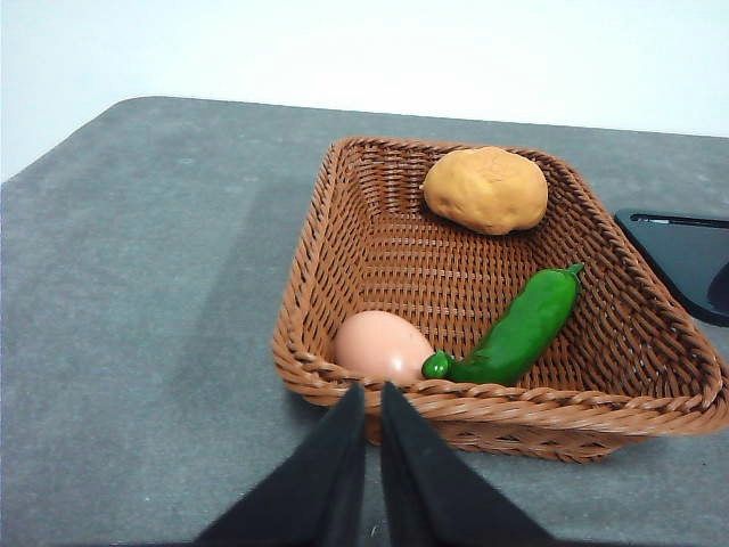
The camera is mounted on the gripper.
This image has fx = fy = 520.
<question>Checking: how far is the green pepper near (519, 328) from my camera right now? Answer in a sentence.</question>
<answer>The depth is 275 millimetres.</answer>
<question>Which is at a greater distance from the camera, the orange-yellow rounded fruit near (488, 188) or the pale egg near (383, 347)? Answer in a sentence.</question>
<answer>The more distant is the orange-yellow rounded fruit.</answer>
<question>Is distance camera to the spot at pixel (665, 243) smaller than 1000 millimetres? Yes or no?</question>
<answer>Yes.</answer>
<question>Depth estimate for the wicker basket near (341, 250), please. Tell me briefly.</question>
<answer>Close to 324 millimetres.</answer>
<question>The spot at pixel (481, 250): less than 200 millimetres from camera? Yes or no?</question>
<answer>No.</answer>
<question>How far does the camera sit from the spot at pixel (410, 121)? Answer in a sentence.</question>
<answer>That's 695 millimetres.</answer>
